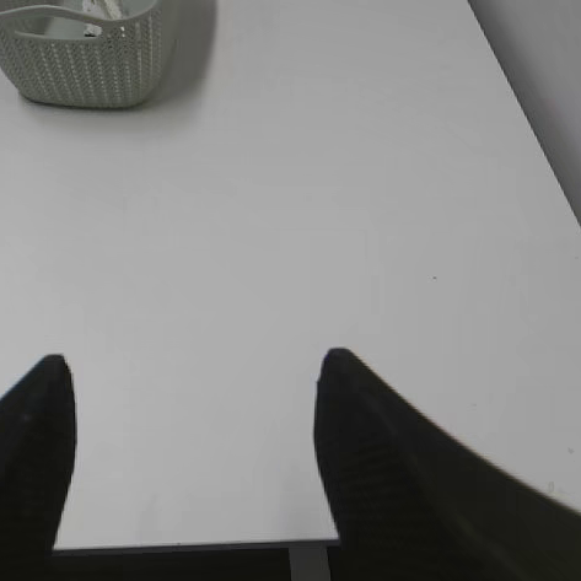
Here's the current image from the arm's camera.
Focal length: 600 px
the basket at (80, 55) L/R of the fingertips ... Left.
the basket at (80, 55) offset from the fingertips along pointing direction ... 37.1 cm.
